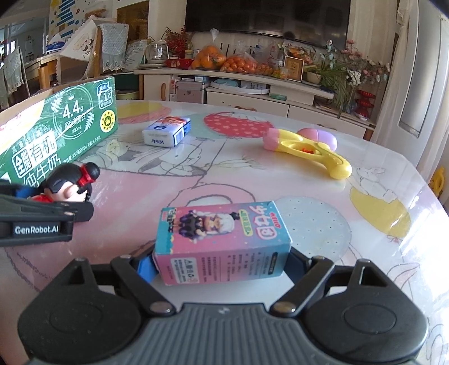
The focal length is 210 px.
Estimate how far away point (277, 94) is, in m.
1.224
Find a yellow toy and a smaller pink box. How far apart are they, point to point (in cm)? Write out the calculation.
Yellow toy: at (276, 139), depth ~ 26.5 cm
Smaller pink box: at (225, 242), depth ~ 10.2 cm
Gap in the image plane ~ 12.1 cm
Depth gap = 26.5 - 10.2 = 16.3 cm
Total distance = sqrt(gap in the image plane**2 + depth gap**2) = sqrt(12.1**2 + 16.3**2) = 20.3 cm
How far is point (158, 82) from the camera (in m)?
1.282
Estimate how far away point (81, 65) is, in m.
1.063
